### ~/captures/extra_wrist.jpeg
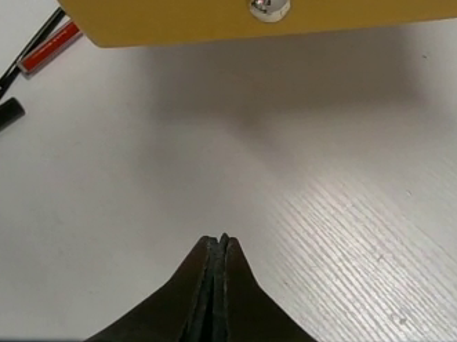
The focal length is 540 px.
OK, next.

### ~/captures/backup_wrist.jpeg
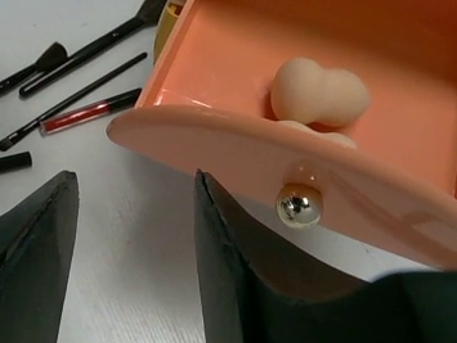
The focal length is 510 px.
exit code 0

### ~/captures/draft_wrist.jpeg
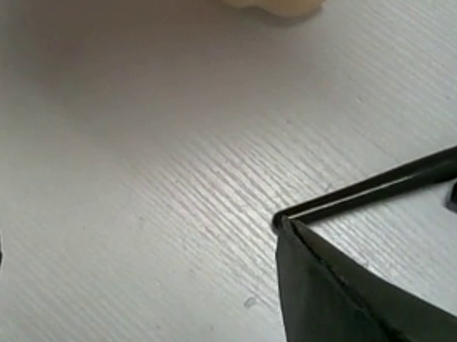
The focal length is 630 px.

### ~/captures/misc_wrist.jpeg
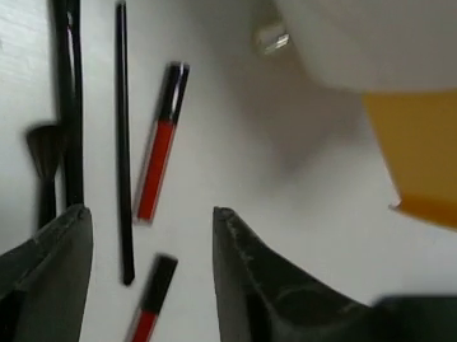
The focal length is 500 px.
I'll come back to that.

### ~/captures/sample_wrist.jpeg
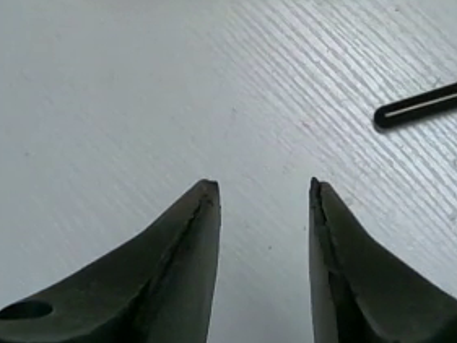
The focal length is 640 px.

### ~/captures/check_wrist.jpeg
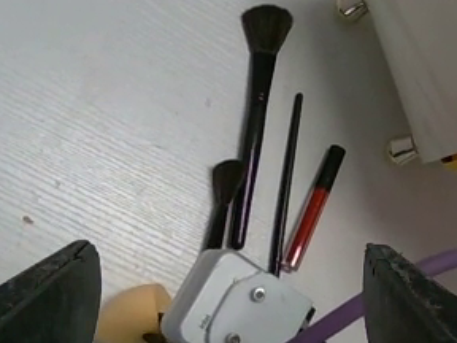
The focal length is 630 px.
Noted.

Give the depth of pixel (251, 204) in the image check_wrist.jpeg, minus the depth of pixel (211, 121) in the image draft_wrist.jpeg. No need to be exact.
140 mm
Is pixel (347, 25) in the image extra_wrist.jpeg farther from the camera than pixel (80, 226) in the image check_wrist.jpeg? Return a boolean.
false
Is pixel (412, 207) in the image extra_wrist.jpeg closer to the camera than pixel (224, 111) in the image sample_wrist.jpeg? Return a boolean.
false
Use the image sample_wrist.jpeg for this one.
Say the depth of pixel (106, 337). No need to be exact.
66 mm
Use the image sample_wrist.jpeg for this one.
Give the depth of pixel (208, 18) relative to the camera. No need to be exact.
300 mm
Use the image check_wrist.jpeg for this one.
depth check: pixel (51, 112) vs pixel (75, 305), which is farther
pixel (51, 112)
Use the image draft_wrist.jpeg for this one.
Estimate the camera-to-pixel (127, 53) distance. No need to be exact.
332 mm
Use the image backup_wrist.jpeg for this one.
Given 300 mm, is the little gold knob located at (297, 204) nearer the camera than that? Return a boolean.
true
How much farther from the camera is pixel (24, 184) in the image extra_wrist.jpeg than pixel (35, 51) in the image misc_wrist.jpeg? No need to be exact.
143 mm
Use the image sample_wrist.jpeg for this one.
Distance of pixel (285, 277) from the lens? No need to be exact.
284 mm
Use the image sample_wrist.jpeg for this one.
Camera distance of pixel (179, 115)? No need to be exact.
299 mm
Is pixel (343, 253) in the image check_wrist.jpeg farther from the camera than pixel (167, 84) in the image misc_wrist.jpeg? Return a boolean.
true
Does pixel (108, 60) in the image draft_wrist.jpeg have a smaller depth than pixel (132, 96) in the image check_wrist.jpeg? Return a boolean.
true
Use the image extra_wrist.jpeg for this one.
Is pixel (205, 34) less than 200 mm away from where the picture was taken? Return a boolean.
false
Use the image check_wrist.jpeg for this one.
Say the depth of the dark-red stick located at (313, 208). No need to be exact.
470 mm
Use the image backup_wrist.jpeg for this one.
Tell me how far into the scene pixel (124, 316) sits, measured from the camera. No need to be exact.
404 mm
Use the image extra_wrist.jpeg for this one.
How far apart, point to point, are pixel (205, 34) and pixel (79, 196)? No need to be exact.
165 mm
